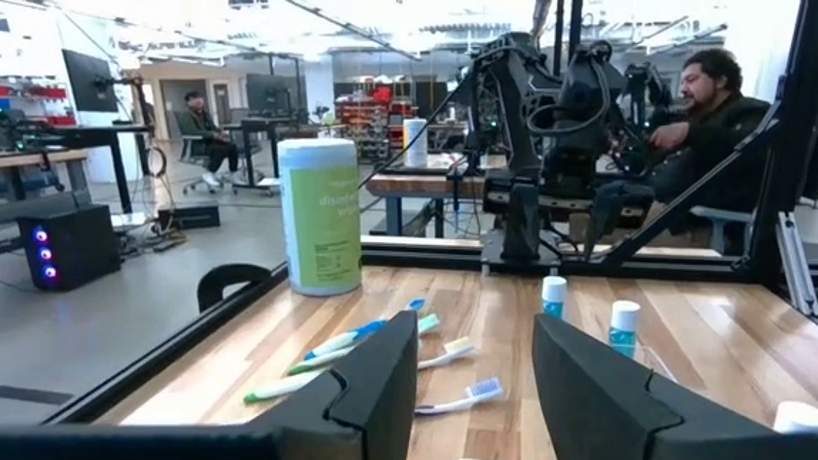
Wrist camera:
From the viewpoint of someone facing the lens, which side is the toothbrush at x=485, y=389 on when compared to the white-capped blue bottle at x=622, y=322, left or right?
right
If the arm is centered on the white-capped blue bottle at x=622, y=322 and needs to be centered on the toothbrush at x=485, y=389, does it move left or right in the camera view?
left
